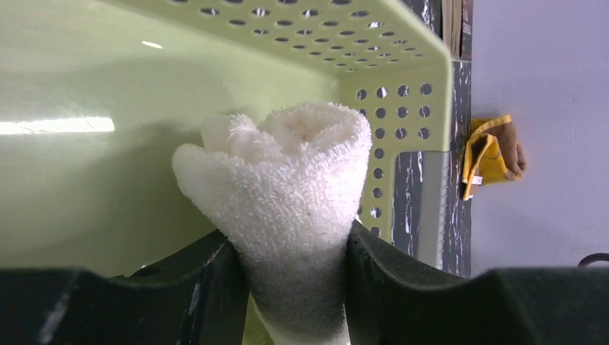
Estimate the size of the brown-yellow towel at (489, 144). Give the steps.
Actual size ≈ 13.1 cm
Edge pixels: (486, 119), (494, 183)
Apparent size = sqrt((494 - 486)^2 + (183 - 119)^2) = 64 px
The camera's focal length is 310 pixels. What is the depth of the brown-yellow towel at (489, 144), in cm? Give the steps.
Depth = focal length * actual size / apparent size = 310 * 13.1 / 64 = 63.5 cm
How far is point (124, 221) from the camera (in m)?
0.13
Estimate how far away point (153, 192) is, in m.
0.14
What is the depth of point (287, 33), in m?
0.15
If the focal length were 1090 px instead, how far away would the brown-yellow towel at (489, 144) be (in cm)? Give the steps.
Depth = focal length * actual size / apparent size = 1090 * 13.1 / 64 = 223.1 cm
